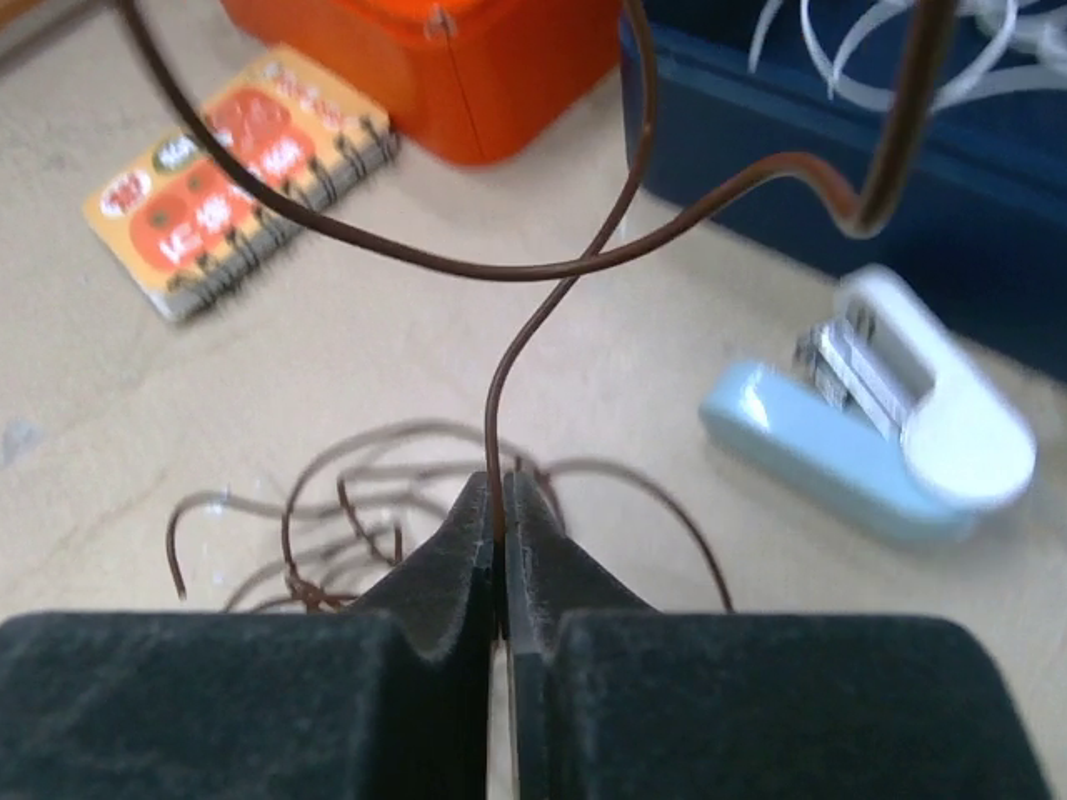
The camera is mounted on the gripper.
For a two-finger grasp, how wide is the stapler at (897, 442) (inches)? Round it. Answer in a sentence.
The estimated width of the stapler at (897, 442) is 2 inches.
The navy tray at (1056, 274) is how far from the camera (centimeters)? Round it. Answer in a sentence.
In this image, the depth of the navy tray at (1056, 274) is roughly 16 centimeters.
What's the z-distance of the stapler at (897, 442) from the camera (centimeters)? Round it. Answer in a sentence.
Along the camera's viewing axis, the stapler at (897, 442) is 16 centimeters out.
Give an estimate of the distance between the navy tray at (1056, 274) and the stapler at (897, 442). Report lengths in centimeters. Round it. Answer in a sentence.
distance from the navy tray at (1056, 274) to the stapler at (897, 442) is roughly 5 centimeters
